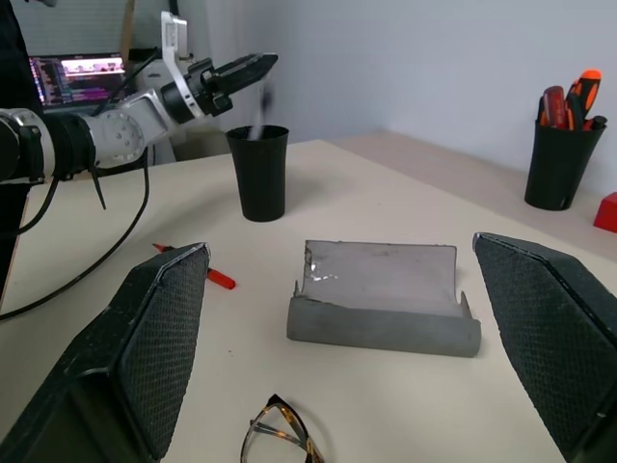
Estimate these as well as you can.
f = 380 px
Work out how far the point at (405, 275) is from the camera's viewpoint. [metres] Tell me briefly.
0.375 metres from the camera.
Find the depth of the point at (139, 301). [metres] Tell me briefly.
It's about 0.066 metres away.
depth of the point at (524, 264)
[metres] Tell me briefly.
It's about 0.079 metres away.
